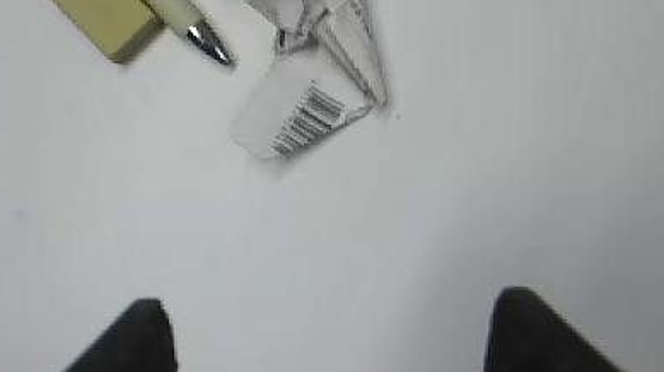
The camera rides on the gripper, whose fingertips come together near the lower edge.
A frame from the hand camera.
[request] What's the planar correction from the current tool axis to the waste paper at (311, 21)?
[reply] 0.4cm to the left / 1.1cm up
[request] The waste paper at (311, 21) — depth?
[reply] 26.5cm
